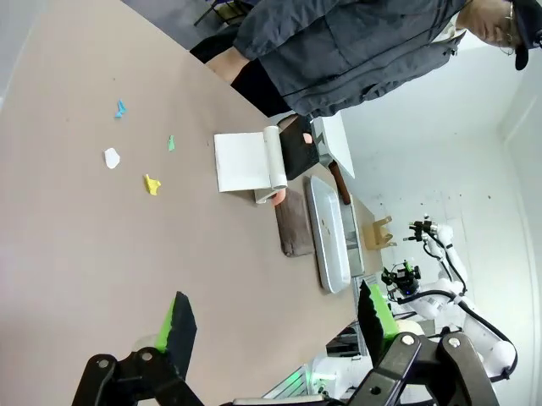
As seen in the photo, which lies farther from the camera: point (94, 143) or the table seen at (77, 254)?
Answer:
Point (94, 143)
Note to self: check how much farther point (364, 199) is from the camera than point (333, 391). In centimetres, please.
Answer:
Around 325.1 cm
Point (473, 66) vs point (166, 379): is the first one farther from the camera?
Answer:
Yep
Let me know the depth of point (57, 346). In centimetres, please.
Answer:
Around 20.0 cm
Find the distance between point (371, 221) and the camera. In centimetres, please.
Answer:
Around 303.1 cm
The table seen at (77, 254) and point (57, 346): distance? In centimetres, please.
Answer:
Around 8.9 cm
